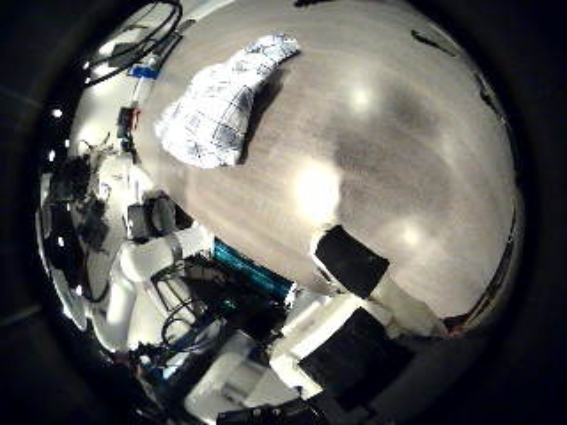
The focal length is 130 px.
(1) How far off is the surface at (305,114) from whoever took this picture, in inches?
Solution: 7.2 in.
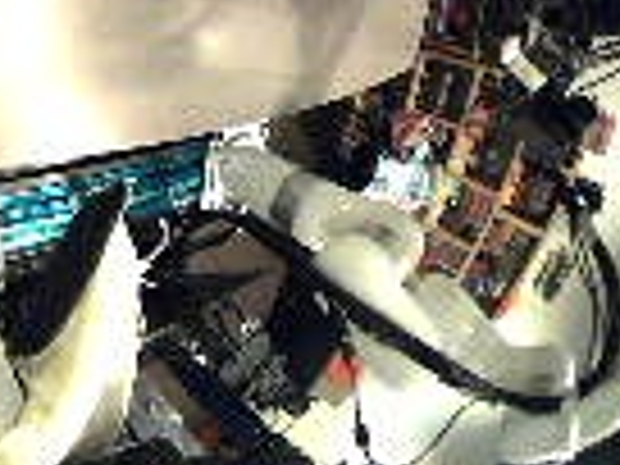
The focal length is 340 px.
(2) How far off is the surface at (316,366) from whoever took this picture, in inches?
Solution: 127.2 in.
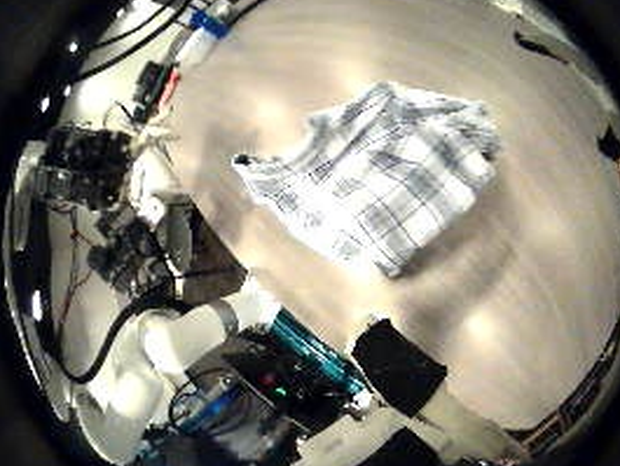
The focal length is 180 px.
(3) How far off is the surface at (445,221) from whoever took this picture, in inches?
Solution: 6.0 in.
